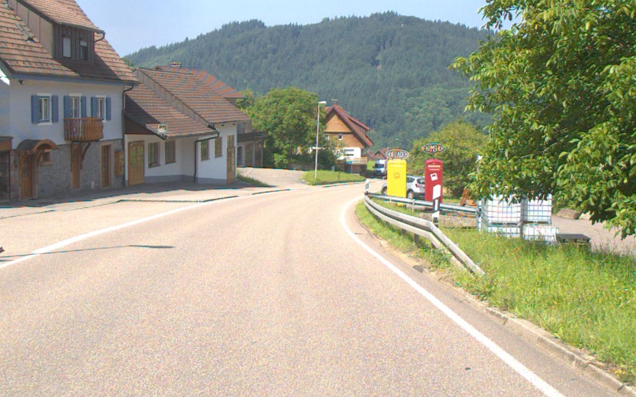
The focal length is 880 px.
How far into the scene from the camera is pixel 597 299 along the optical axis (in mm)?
9271

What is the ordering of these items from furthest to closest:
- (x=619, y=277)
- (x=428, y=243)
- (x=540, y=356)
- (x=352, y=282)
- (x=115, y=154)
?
(x=115, y=154) > (x=428, y=243) > (x=352, y=282) > (x=619, y=277) > (x=540, y=356)

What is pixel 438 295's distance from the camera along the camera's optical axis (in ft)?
37.0

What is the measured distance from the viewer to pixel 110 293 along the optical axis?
10.6 metres

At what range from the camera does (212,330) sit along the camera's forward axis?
831 cm

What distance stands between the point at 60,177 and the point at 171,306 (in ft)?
118

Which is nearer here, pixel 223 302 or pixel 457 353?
pixel 457 353

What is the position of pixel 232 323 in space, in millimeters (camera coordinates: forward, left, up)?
(8790, 852, -1181)

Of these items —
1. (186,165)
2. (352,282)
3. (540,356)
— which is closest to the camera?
(540,356)

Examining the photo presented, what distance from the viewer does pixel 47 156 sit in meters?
42.5

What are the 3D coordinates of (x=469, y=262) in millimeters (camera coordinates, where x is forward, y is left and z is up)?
(12370, -2093, -840)

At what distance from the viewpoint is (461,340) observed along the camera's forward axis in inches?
327

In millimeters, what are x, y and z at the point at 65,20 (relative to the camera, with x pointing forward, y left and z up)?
(43176, 12568, 8442)

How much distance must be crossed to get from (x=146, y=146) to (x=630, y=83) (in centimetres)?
4730

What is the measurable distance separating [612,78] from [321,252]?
684 centimetres

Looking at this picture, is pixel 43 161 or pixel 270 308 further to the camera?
pixel 43 161

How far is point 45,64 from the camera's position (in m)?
40.9

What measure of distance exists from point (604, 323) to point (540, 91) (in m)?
6.41

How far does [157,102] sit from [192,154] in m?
5.35

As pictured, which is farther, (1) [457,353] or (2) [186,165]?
(2) [186,165]

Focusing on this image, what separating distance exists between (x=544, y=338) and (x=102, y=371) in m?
4.00

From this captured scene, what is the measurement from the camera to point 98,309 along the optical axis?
30.8 feet

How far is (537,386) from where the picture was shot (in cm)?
663
